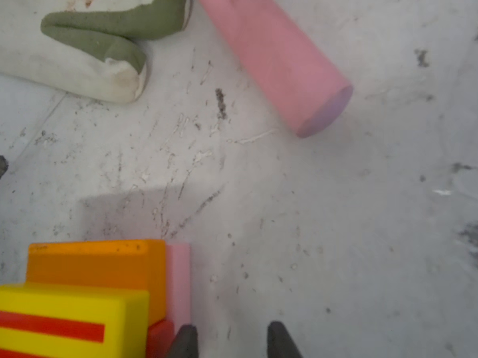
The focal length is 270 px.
To make the orange block located at (120, 264) bump the pink handle by a sideways shove, should the shove go leftward or rightward, as the camera sees it?
Answer:
rightward
If the orange block located at (120, 264) were moved slightly rightward in the frame, would it get farther from the pink handle in the image?
Answer:
no
